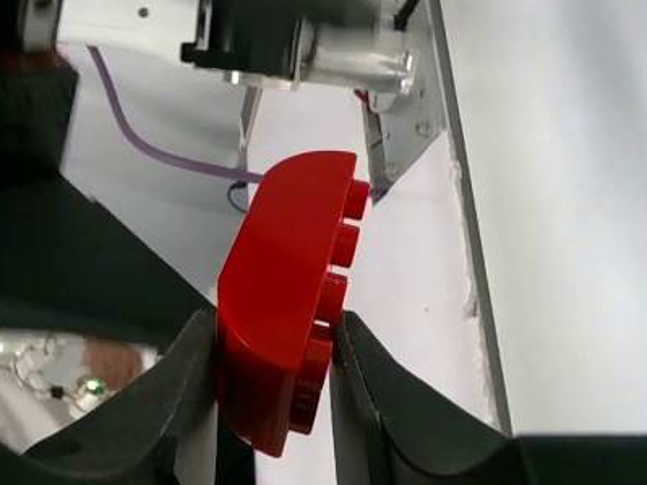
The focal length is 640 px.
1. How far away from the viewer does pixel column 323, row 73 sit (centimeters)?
47.6 cm
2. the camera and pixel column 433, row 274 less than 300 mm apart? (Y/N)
N
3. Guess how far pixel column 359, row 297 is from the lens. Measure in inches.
22.2 in
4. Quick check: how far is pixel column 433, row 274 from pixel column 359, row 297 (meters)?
0.136 m
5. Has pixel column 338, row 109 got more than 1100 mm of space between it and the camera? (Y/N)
N
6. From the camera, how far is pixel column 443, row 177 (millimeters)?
433 mm
